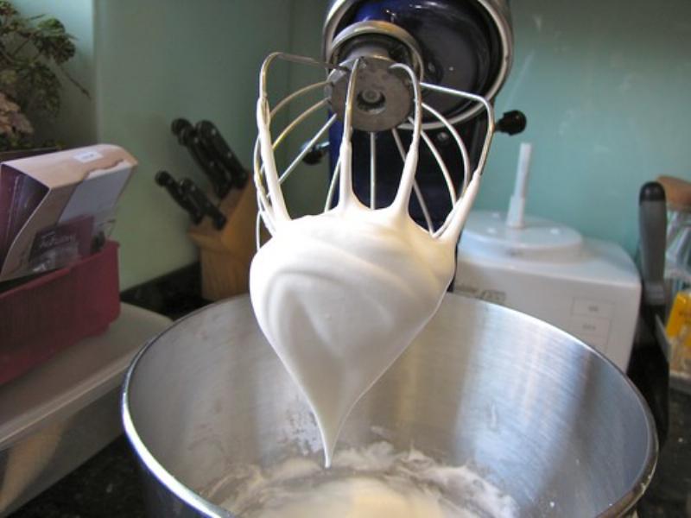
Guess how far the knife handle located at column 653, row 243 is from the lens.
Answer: Depth: 1.074 m.
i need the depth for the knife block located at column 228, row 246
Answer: 1.181 m.
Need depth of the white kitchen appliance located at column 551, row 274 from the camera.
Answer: About 1.081 m from the camera.
